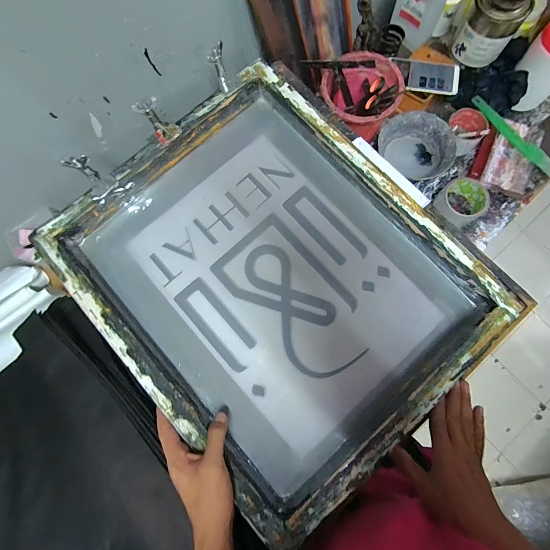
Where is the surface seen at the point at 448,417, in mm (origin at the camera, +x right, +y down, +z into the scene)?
(231, 190, 334)

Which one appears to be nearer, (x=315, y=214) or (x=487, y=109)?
(x=315, y=214)

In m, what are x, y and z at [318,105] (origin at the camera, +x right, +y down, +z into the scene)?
(0.078, -0.297, 0.468)

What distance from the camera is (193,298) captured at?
16.20 inches

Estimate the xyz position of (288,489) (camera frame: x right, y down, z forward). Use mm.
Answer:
(20, 292, 348)

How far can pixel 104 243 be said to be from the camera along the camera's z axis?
43.9 cm

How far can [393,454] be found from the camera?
0.340 m

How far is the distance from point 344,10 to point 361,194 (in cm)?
43.0

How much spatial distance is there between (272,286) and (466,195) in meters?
0.490

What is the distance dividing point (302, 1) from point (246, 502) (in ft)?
2.845

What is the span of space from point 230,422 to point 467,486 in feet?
1.010

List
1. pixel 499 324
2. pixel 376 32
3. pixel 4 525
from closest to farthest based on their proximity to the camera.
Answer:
pixel 499 324 < pixel 4 525 < pixel 376 32

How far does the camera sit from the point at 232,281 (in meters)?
0.413

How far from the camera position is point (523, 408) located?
3.659 ft

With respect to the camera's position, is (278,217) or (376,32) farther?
(376,32)

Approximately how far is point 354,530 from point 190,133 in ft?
1.981

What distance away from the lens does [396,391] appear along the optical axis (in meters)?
0.361

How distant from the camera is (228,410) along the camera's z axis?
1.227 ft

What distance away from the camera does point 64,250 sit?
394 millimetres

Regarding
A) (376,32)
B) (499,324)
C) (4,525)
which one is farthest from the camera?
(376,32)

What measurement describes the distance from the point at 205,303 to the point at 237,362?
0.338 ft

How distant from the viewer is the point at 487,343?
1.101ft
